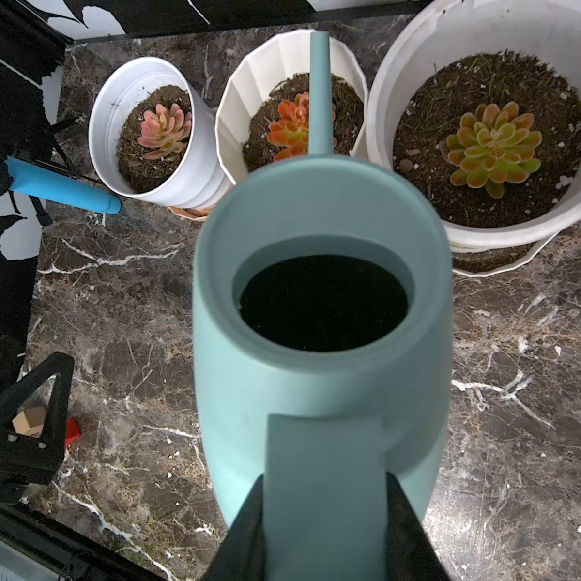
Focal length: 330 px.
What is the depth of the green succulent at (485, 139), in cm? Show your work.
Real span ≈ 6.0 cm
Opposite edges: (467, 112), (515, 183)
Span in pixels = √((515 − 467)² + (183 − 112)²) = 86 px
Depth = focal length × real span / span in pixels = 330 × 6.0 / 86 = 23.0 cm
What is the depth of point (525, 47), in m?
0.245
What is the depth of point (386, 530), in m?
0.068
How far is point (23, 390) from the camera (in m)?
0.239
